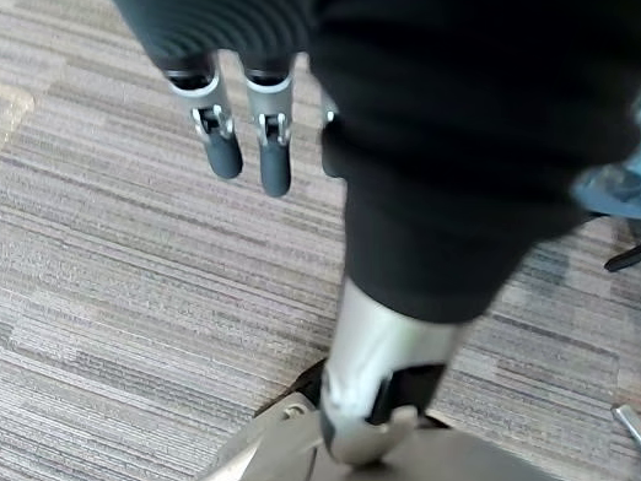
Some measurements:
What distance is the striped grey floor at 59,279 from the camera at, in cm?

58.1 cm

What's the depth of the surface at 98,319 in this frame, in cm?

56.4 cm

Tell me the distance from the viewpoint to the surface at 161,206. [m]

0.632 m

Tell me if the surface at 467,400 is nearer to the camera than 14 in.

no

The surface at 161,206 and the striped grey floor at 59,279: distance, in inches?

7.6 in

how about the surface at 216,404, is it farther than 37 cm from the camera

yes

